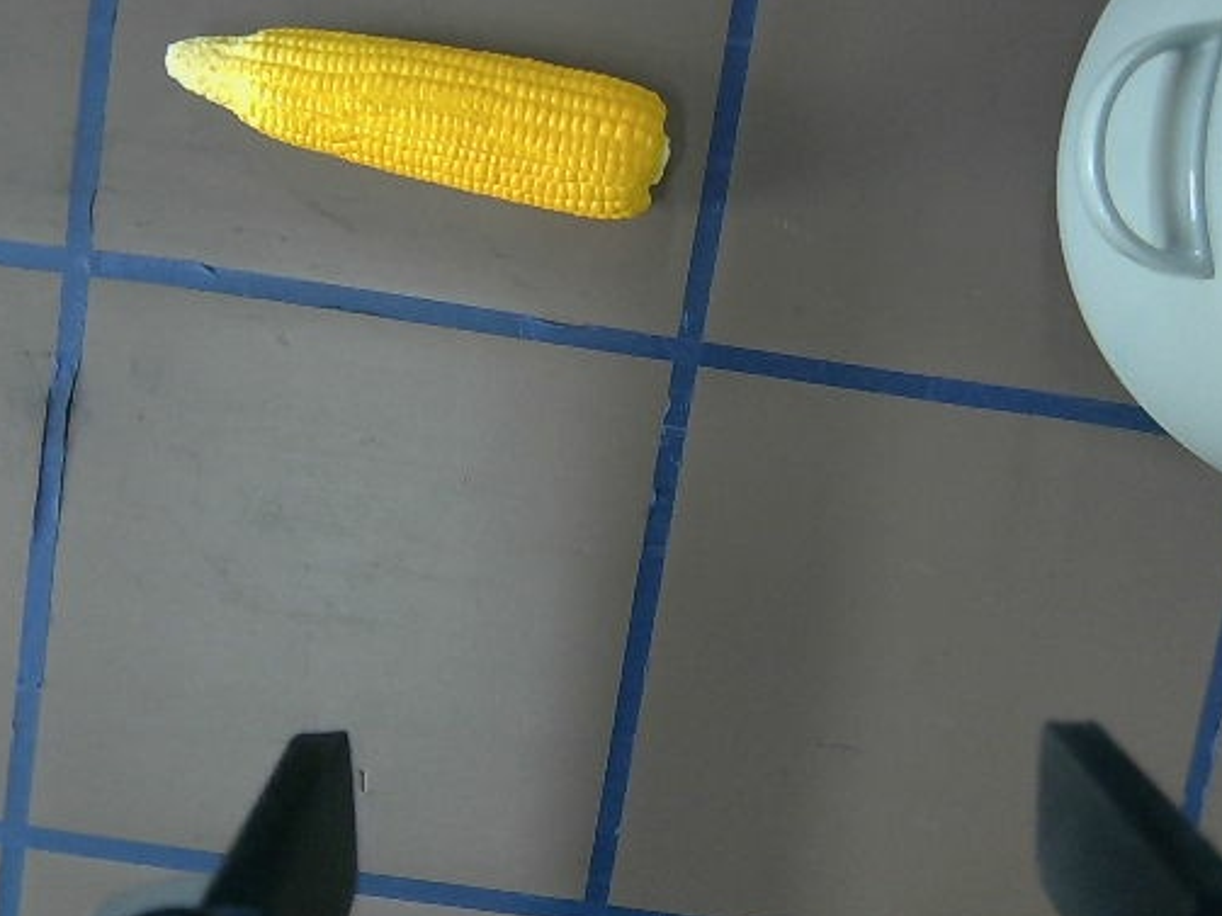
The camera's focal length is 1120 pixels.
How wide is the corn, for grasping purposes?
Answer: 47 mm.
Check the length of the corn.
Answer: 184 mm.
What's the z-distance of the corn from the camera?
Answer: 389 mm.
